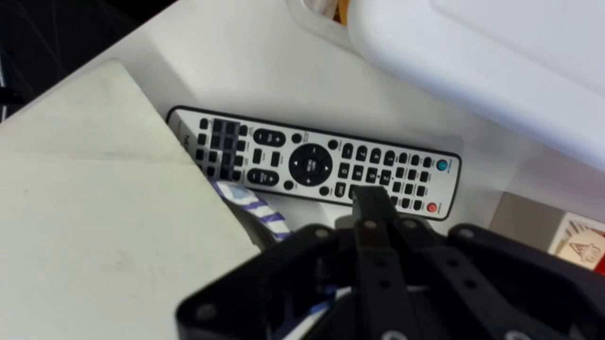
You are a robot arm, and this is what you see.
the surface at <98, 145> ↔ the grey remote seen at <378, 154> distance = 176 mm
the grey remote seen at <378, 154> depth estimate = 236 mm
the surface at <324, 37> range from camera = 236 mm
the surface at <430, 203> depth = 246 mm
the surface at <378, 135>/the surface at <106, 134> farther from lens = the surface at <378, 135>
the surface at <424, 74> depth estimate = 133 mm
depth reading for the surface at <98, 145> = 208 mm
